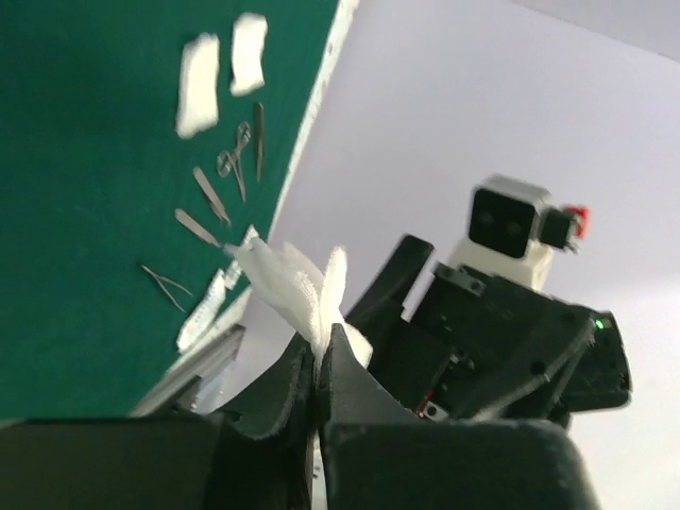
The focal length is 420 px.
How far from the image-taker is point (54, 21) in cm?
18.5

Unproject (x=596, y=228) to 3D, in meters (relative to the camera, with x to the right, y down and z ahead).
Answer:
(0.447, -0.053, 0.735)

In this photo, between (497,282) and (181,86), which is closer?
(497,282)

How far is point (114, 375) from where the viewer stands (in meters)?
0.370

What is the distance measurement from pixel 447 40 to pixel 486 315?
646 mm

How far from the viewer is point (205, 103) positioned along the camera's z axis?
1.091ft

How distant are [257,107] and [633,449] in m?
0.888

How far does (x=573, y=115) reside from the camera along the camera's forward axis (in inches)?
28.25

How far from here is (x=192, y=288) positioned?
1.551 feet

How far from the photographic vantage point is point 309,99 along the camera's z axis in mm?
638

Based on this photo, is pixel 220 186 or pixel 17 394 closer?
pixel 17 394

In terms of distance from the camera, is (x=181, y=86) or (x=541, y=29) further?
(x=541, y=29)

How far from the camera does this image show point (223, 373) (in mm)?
800

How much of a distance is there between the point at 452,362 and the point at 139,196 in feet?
0.811

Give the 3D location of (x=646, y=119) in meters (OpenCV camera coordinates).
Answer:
(0.515, -0.239, 0.703)

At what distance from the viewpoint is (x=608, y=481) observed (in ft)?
2.577

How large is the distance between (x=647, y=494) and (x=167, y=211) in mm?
974

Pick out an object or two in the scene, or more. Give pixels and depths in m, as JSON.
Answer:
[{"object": "gauze", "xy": [292, 288], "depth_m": 0.136}]
